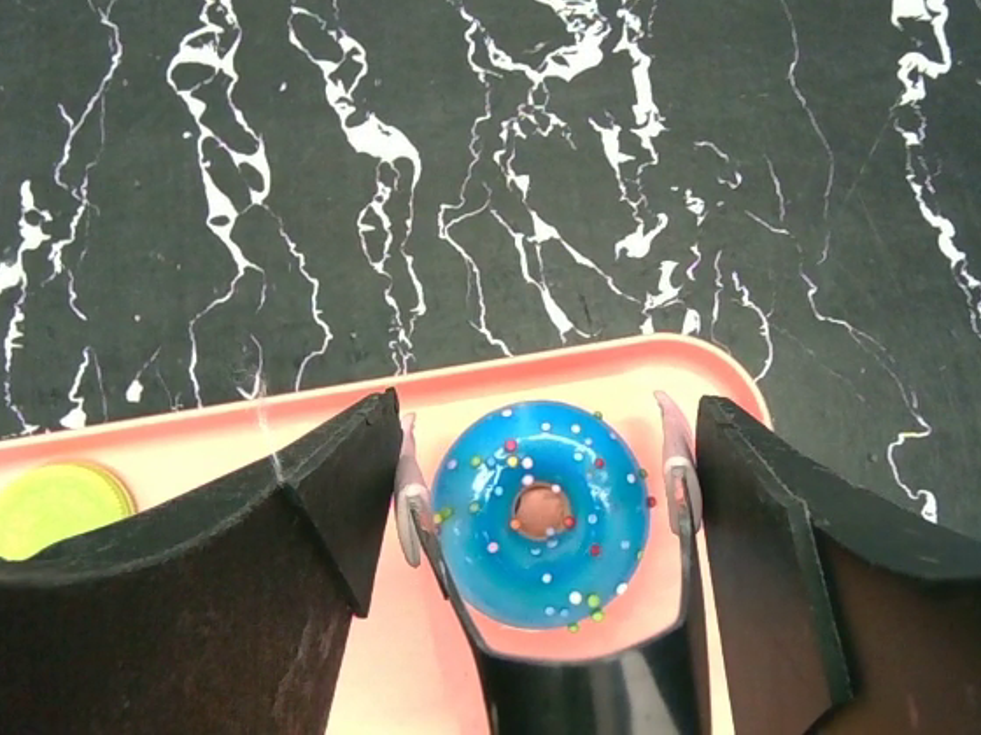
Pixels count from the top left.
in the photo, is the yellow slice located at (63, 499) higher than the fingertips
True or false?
false
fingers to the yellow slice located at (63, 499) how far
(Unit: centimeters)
18.4
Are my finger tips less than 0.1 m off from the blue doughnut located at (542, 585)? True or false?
true
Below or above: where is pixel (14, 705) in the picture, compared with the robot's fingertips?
below
